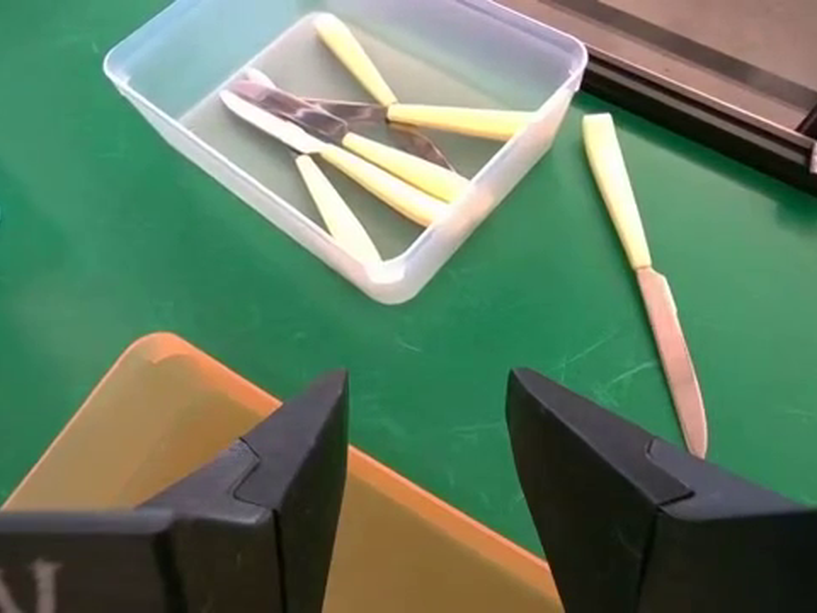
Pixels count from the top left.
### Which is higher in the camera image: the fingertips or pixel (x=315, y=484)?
the fingertips

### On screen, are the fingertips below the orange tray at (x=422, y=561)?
no

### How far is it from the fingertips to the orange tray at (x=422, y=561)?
~19.1 centimetres

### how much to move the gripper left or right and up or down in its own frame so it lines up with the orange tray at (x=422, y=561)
right by 0.6 centimetres; down by 15.4 centimetres

